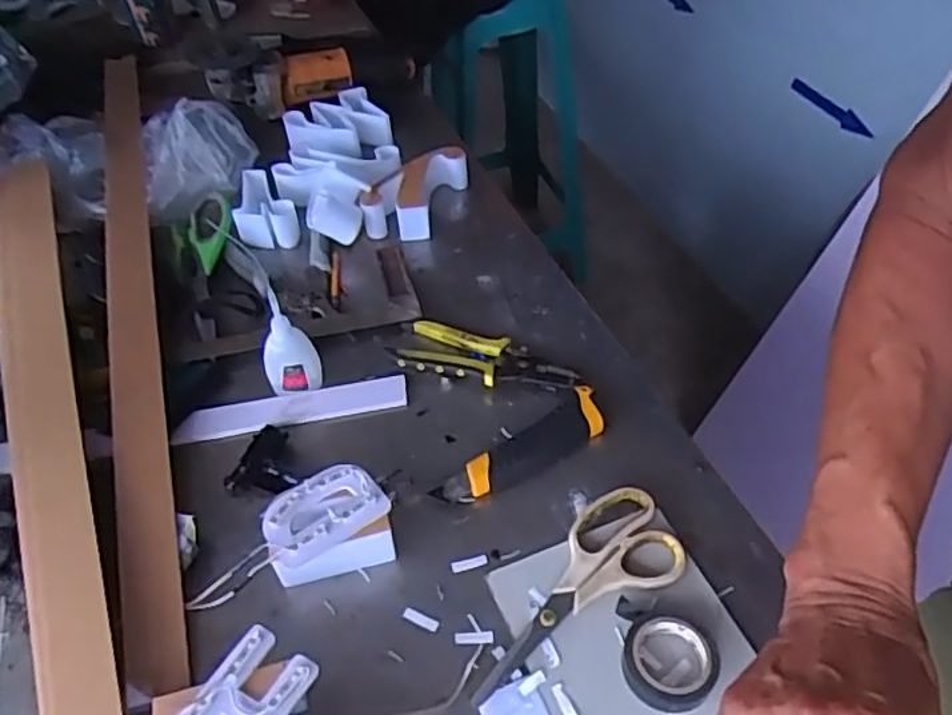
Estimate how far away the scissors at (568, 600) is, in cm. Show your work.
Edge pixels: (470, 696), (686, 557)
Physical span parallel to the image plane ≈ 18.0 cm
Span in pixels = √((686 - 470)² + (696 - 557)²) = 257 px
Focal length ≈ 750 px
Depth = focal length × physical span / span in pixels = 750 × 18.0 / 257 = 52.5 cm
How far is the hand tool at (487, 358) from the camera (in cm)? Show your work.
Edge pixels: (387, 346), (573, 388)
Physical span parallel to the image plane ≈ 16.9 cm
Span in pixels = √((573 - 387)² + (388 - 346)²) = 191 px
Depth = focal length × physical span / span in pixels = 750 × 16.9 / 191 = 66.4 cm
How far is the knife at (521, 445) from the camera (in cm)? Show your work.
Edge pixels: (437, 498), (594, 391)
Physical span parallel to the image plane ≈ 15.1 cm
Span in pixels = √((594 - 437)² + (498 - 391)²) = 190 px
Depth = focal length × physical span / span in pixels = 750 × 15.1 / 190 = 59.6 cm
